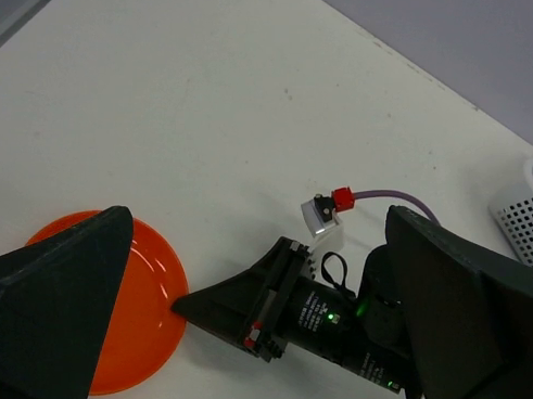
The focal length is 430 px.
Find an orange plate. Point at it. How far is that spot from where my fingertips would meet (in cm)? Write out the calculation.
Where the fingertips would meet: pixel (257, 216), depth ≈ 14.9 cm
Orange plate: pixel (144, 332), depth ≈ 36.8 cm
Forward = object depth - fingertip depth = 36.8 - 14.9 = 21.9 cm
Right of the fingertips ≈ -10.7 cm
Down from the fingertips ≈ 12.6 cm
Total distance = sqrt(forward^2 + right^2 + down^2) = sqrt(21.9^2 + (-10.7)^2 + 12.6^2) = 27.4 cm
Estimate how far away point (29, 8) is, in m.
0.465
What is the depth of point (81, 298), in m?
0.112
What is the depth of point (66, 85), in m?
0.442
